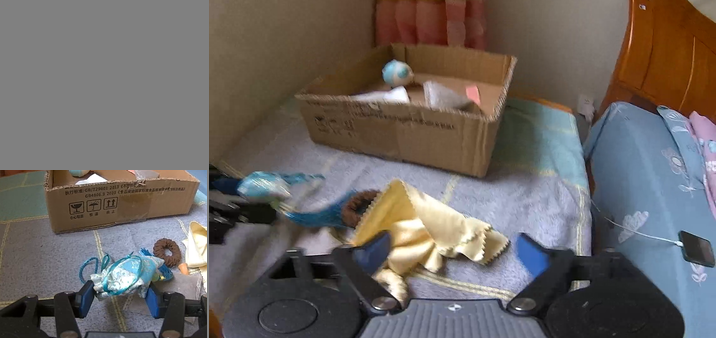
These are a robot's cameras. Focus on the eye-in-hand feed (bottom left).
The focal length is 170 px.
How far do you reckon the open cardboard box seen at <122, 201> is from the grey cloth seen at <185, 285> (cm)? about 14.3 centimeters
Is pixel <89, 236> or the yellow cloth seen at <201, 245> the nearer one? the yellow cloth seen at <201, 245>
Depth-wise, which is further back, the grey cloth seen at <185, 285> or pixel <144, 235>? pixel <144, 235>
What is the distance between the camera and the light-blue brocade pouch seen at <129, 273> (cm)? about 12.9 centimeters
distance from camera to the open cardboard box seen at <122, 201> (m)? about 0.240 meters
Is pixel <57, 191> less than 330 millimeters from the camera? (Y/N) Y
